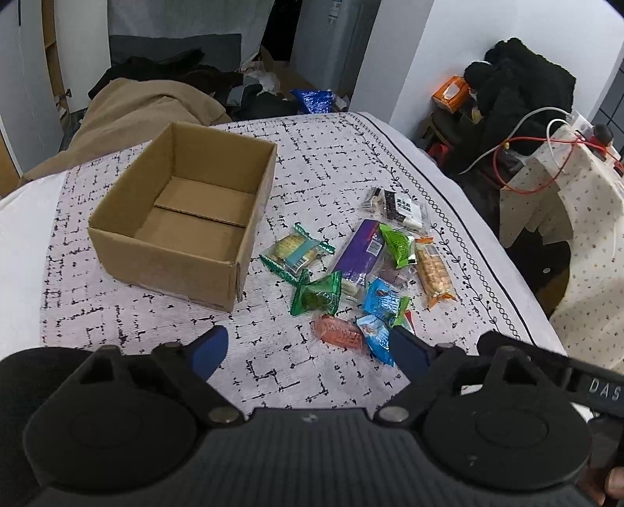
What depth would a depth sensor at the camera report for the surface at (450,160)? In cm, please.

83.3 centimetres.

The surface at (323,383) or the surface at (424,330): which one is farther away from the camera?

The surface at (424,330).

How far is the surface at (241,95) from me, looking through this camera? In cm, please.

124.7 centimetres.

Checking: how far is the surface at (475,77) from my camera right now? In cm, please.

71.1 centimetres.

what depth is the surface at (225,45) at
In cm, please.

144.1 centimetres.

What distance is the surface at (355,281) from the camera at? In cm, please.

33.8 centimetres.

